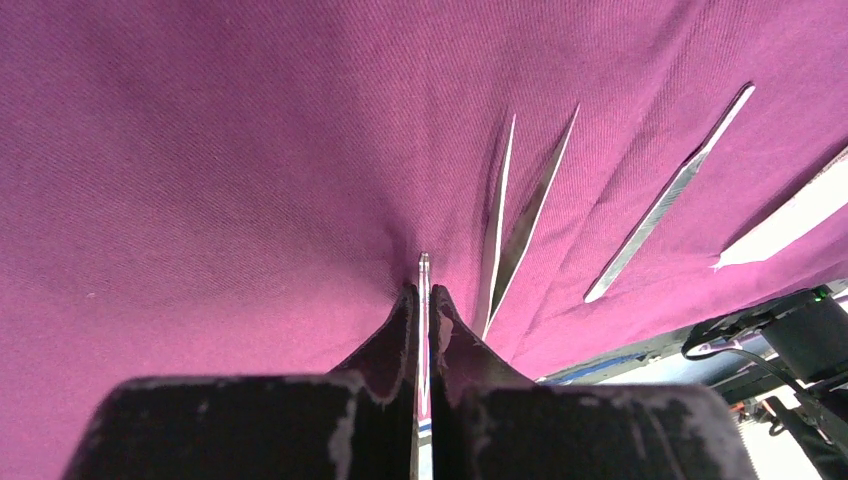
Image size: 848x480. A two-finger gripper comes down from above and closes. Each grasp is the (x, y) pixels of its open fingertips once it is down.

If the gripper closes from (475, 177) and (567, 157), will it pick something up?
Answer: No

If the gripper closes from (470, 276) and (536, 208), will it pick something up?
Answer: No

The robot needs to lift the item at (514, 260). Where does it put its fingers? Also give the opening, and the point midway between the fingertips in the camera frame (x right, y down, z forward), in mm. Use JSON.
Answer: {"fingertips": [[451, 255], [547, 235]], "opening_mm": 36, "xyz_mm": [23, 1, 144]}

